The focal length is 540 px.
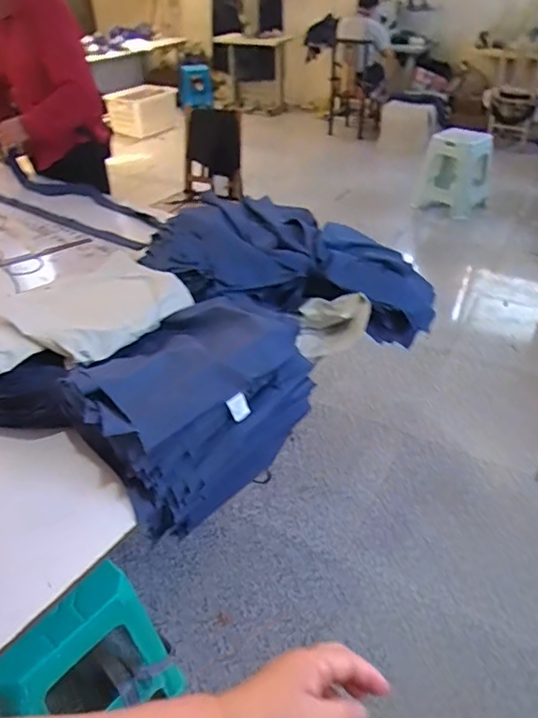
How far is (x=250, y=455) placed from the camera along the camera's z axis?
36.66 inches

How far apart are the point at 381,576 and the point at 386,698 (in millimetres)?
339

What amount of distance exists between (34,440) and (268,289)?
1.843 ft

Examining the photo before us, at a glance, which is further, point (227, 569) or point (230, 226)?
point (227, 569)

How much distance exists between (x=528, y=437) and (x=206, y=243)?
1474 mm

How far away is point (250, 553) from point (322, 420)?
2.060 feet

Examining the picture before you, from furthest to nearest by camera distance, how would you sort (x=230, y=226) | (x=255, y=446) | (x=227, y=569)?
(x=227, y=569)
(x=230, y=226)
(x=255, y=446)

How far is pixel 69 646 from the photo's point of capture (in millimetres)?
1005

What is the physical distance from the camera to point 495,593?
5.003ft

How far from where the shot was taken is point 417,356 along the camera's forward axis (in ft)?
7.740

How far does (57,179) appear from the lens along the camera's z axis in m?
2.032

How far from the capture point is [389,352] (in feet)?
7.558

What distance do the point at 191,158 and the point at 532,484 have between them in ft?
7.048

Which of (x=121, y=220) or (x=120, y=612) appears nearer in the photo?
(x=120, y=612)

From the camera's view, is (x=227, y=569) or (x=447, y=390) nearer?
(x=227, y=569)

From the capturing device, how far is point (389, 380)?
87.87 inches

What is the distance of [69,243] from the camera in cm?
161.6

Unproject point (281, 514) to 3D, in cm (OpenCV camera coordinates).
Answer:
(4.1, 50.8, 177.6)

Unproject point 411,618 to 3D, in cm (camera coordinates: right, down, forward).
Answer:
(39.1, 71.1, 149.0)

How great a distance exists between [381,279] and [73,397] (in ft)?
2.379

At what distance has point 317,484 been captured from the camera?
1.853 metres

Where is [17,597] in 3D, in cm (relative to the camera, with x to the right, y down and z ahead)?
(-40.2, 38.1, 86.7)

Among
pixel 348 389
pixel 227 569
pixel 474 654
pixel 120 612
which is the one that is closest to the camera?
pixel 120 612
